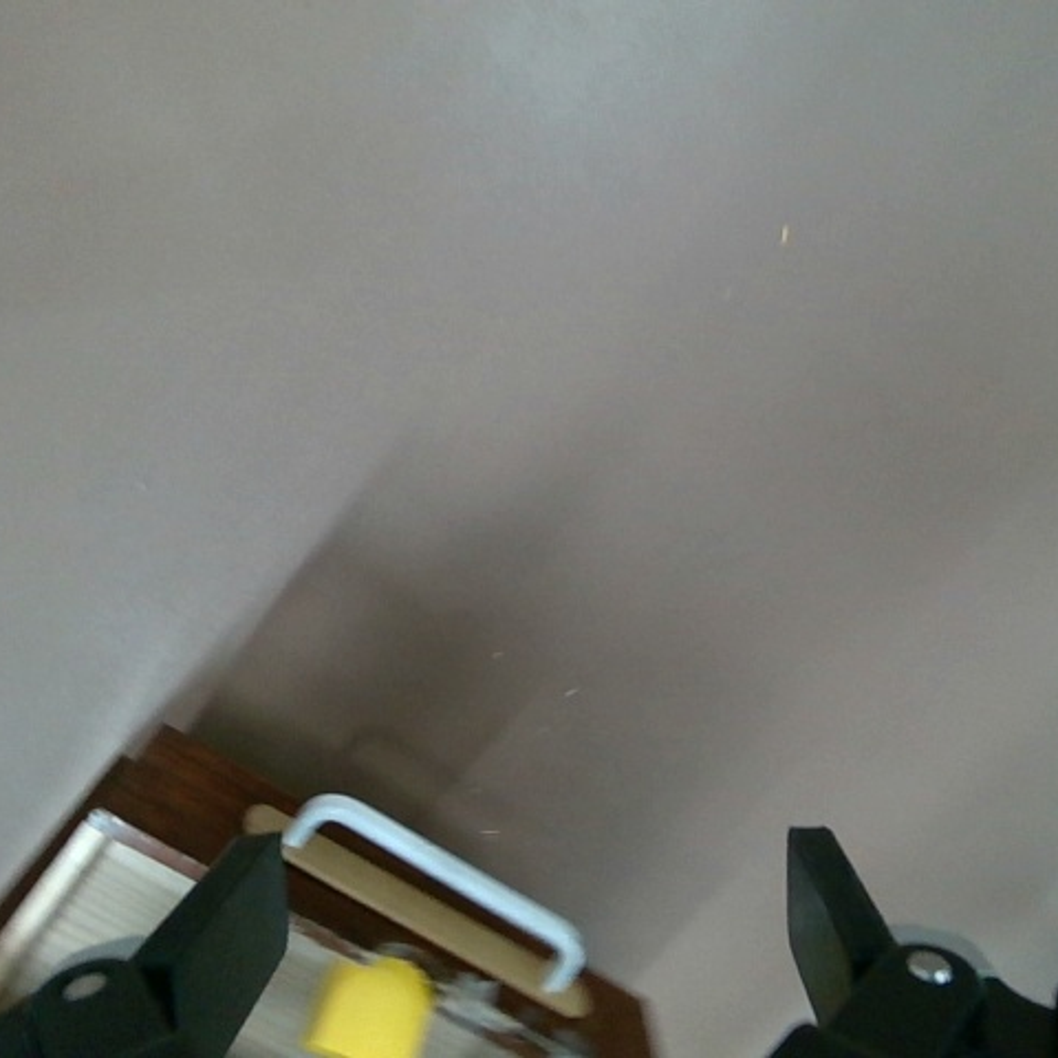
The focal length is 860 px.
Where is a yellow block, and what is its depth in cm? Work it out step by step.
Position in the image: (375, 1008)
Endpoints: (316, 1007), (433, 1007)
Apparent size = 433 - 316 = 117 px
True size: about 6.0 cm
Depth = focal length * true size / apparent size = 860 * 6.0 / 117 = 44.1 cm
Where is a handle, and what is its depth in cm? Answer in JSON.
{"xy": [320, 810], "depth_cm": 40.6}
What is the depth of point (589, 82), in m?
0.46
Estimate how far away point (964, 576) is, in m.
0.57
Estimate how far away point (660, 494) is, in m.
0.53
